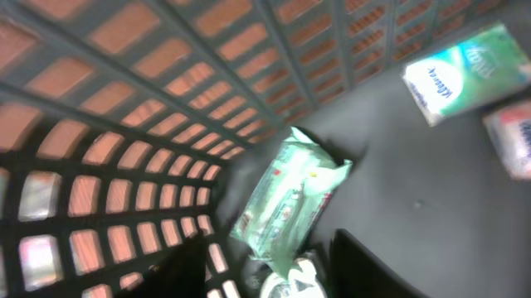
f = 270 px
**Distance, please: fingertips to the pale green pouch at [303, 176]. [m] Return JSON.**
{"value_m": 0.127}

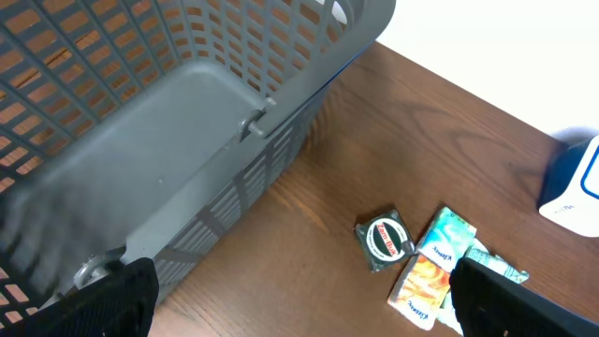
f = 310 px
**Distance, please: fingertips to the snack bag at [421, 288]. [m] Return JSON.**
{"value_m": 0.337}

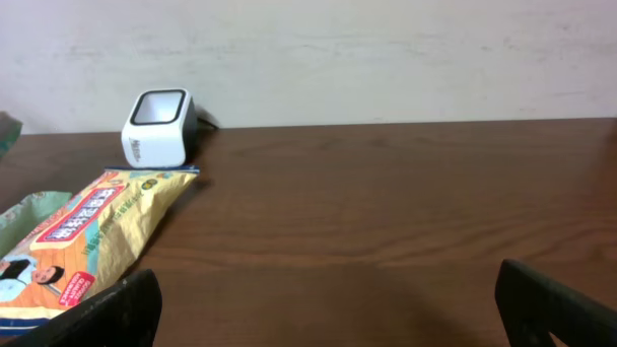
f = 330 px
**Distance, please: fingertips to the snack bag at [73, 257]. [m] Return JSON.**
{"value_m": 0.285}

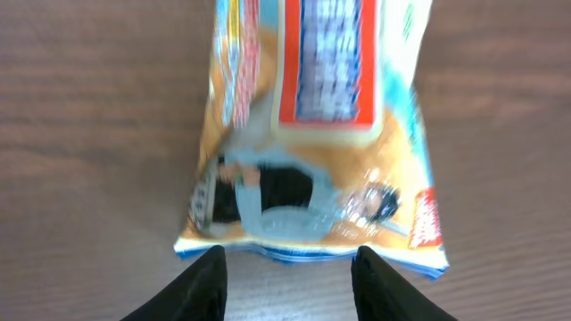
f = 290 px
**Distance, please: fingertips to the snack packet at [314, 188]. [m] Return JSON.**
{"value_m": 0.041}

